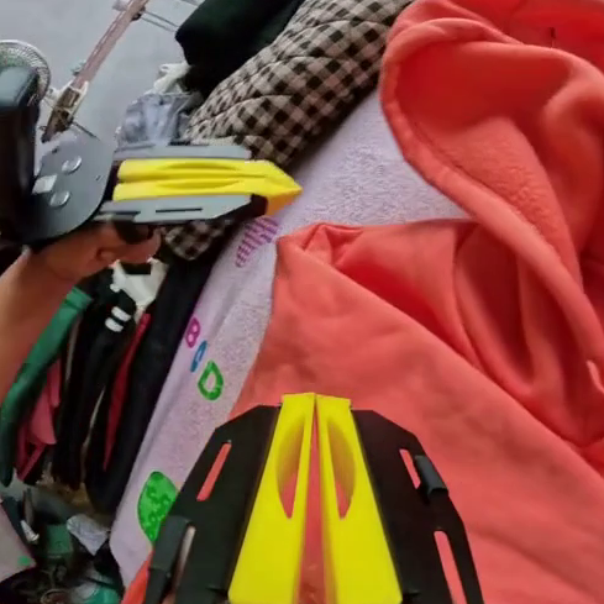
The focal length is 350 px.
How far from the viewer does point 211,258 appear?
44.8 cm

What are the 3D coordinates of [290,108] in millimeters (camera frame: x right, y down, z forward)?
(-11, -193, 323)

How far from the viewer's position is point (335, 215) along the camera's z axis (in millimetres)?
309

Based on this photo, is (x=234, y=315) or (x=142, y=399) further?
(x=142, y=399)

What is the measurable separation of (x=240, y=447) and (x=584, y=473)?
0.471ft

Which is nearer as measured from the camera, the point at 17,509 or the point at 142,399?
the point at 142,399

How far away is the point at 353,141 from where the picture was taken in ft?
1.071

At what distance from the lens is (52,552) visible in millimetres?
1572

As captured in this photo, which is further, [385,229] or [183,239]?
[183,239]

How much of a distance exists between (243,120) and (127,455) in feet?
1.583

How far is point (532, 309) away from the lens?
14.4 cm

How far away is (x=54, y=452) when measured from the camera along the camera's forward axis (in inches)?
17.13

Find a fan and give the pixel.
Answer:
(3, 62)

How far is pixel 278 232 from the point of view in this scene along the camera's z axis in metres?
0.352

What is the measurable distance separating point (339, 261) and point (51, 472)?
1.874ft

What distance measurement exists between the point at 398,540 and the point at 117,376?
50.2 centimetres

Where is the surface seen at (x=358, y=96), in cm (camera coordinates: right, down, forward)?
(5.7, -21.9, 33.8)

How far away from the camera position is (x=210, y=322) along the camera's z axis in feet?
1.331
